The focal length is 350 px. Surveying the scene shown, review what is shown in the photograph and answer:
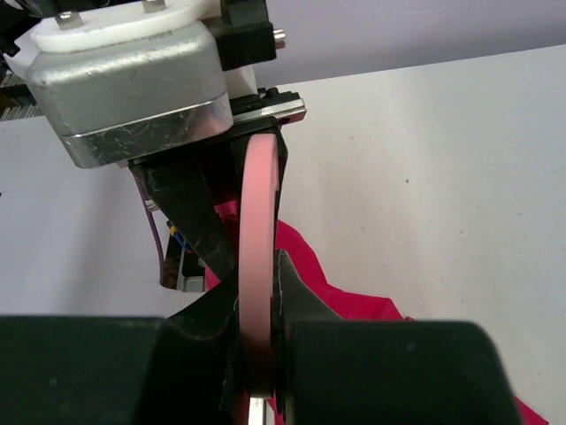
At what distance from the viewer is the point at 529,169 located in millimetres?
497

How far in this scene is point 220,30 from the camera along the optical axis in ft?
0.27

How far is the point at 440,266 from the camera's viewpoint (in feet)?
1.49

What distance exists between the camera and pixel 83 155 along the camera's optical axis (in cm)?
8.1

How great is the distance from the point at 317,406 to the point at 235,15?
8.4 cm

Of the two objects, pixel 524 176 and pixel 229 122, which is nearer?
pixel 229 122

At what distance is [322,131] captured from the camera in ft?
1.98

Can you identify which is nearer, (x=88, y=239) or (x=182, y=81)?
(x=182, y=81)

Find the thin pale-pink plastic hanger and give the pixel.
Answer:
(258,213)

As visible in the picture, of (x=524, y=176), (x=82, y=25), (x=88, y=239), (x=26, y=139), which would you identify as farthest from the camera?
(x=26, y=139)

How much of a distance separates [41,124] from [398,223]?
31.24 inches

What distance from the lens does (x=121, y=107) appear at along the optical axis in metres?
0.08

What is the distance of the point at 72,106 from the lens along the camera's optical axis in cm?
7.4

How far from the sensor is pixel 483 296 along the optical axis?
425 mm

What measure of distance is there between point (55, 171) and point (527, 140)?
0.84 meters

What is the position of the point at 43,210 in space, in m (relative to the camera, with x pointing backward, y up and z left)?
(-0.640, 0.014, 0.447)

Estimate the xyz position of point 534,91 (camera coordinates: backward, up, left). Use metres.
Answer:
(-0.562, 0.207, -0.413)

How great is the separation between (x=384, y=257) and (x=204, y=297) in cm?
41.5
